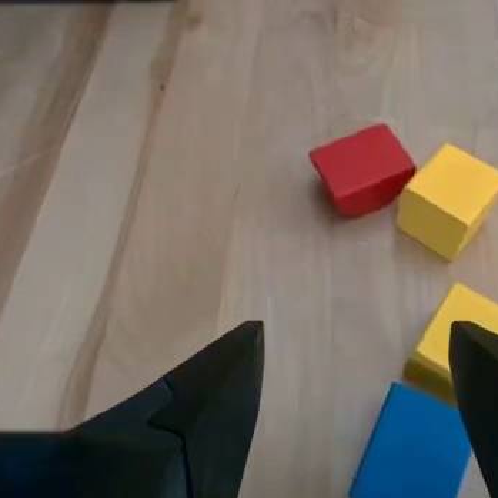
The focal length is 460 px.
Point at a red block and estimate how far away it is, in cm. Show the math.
Pixel: (361, 169)
Edges: (324, 189), (408, 152)
Size in pixels = sqrt((408 - 324)**2 + (189 - 152)**2) = 92 px
Real size ~ 4.0 cm
Depth = focal length * real size / size in pixels = 460 * 4.0 / 92 = 20.0 cm
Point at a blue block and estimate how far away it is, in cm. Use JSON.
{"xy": [413, 450], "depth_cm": 14.3}
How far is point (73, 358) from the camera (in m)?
0.185
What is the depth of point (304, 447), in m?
0.165
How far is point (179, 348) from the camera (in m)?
0.185
